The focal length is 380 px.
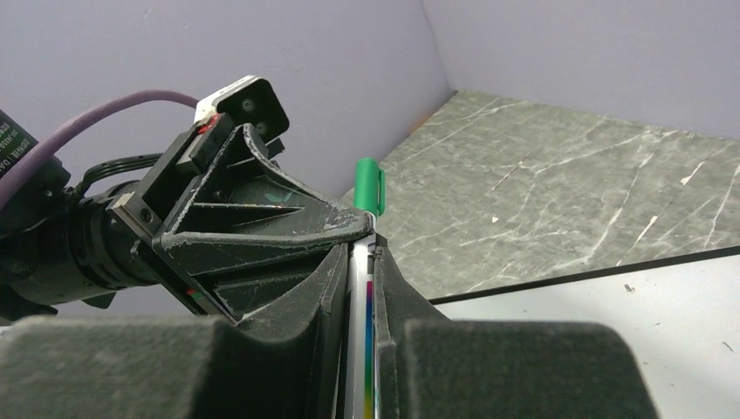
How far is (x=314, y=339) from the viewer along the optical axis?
0.071 metres

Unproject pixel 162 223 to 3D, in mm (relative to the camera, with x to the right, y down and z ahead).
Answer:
(-93, 7, 163)

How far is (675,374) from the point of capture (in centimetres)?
25.4

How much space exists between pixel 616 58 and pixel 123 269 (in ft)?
2.181

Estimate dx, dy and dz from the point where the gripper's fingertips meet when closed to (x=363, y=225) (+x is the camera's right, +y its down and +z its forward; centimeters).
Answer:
(0.0, -1.2, 0.0)

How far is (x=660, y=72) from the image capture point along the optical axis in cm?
52.8

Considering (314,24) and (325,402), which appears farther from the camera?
(314,24)

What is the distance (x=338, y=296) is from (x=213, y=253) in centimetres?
7.3

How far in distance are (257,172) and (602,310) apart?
26.0 cm

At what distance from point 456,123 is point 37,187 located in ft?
2.420

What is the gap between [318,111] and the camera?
76.1cm

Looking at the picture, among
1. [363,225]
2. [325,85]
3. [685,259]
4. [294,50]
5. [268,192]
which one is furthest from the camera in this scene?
[325,85]

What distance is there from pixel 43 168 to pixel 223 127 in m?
0.088

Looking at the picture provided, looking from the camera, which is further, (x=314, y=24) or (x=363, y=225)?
(x=314, y=24)

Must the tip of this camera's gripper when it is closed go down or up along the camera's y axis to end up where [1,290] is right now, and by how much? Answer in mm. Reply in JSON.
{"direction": "down", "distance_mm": 27}

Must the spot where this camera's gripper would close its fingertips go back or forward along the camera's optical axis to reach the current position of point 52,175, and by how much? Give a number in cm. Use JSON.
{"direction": "forward", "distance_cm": 4.2}

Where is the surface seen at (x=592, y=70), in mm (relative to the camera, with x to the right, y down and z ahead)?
(349, -223, 608)

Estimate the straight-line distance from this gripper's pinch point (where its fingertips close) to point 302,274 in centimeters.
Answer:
2.8

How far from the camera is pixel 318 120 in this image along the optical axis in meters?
0.769

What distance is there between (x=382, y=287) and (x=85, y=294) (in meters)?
0.194

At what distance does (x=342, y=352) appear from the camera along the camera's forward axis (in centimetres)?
10.2

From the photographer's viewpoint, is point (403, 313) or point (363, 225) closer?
point (403, 313)

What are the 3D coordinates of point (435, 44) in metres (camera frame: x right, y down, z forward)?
(0.135, -0.372, 0.861)

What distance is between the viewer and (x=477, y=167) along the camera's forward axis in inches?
27.34

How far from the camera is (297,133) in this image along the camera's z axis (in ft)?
2.465

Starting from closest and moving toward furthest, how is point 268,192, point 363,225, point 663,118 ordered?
point 363,225, point 268,192, point 663,118

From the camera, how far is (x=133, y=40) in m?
0.554
